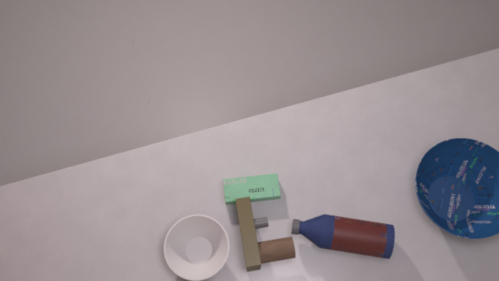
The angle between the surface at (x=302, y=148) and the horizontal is 0 degrees.
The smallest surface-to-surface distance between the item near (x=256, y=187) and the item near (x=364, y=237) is 2.2 in.
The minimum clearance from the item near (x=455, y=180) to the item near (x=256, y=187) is 10.4 in.
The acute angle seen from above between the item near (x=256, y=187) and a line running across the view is 7 degrees.
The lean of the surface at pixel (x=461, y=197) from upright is 90 degrees.
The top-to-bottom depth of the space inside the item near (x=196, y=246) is 1.8 in.
